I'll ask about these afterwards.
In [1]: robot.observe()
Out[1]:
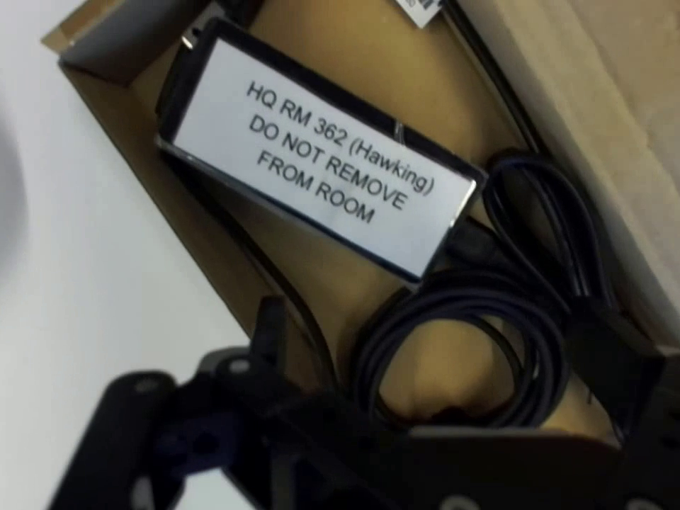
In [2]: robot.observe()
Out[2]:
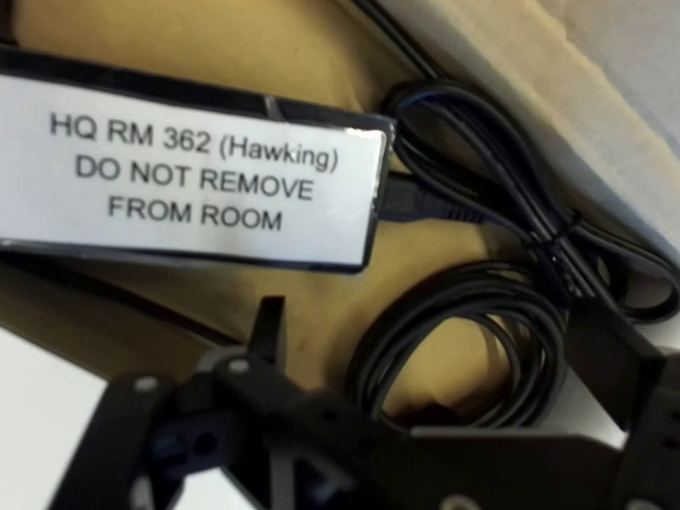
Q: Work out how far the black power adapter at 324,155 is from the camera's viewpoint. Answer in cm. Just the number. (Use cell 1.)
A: 16.4
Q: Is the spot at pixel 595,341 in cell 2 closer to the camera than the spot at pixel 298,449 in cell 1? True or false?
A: False.
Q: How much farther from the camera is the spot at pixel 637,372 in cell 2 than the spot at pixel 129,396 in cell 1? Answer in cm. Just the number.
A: 2.6
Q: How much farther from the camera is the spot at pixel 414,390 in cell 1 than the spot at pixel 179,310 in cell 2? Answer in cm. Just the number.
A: 4.6
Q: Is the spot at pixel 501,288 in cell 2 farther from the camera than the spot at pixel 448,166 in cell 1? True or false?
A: True.
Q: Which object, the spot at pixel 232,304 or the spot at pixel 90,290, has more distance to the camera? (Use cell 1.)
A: spot at pixel 90,290
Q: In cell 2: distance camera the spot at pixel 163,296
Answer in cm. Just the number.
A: 17.6
